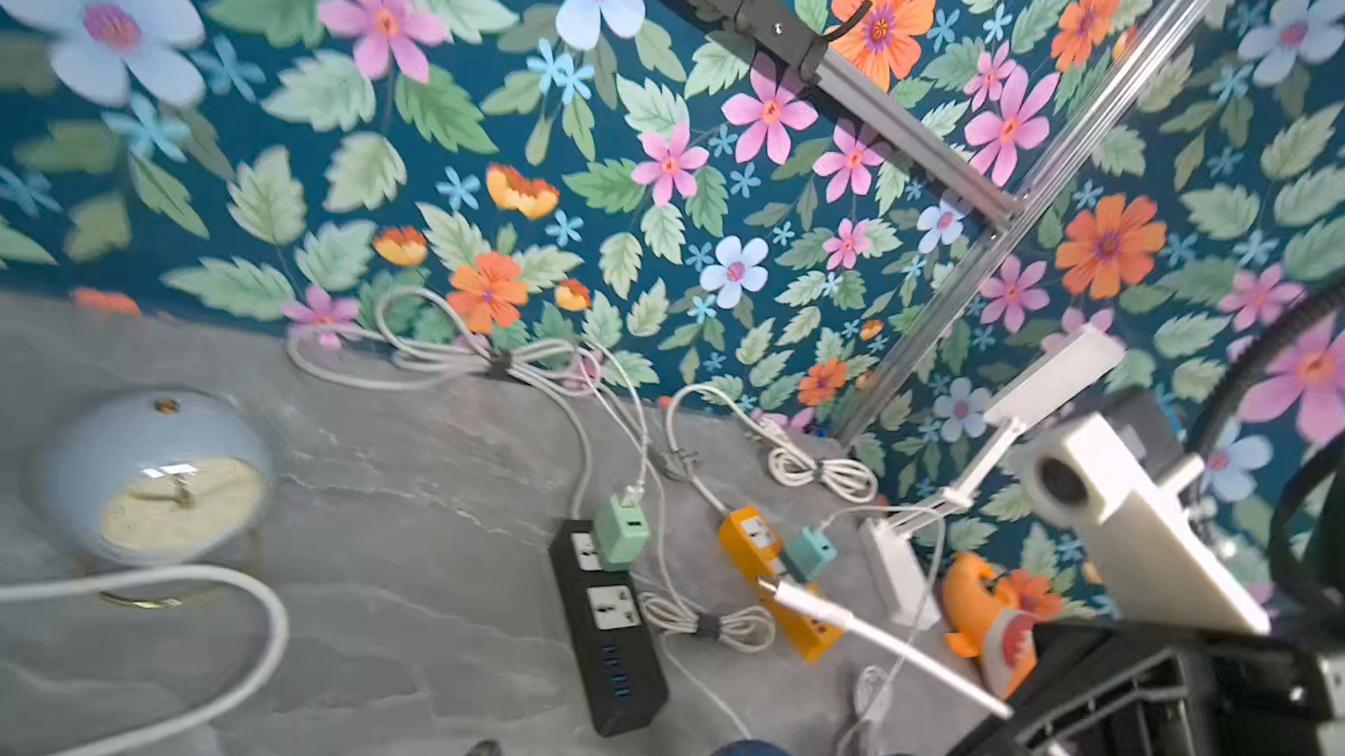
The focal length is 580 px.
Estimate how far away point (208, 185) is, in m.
0.418
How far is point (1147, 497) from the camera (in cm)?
19.1
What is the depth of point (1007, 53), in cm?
62.9
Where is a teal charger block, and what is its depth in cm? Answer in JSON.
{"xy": [623, 525], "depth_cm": 44.4}
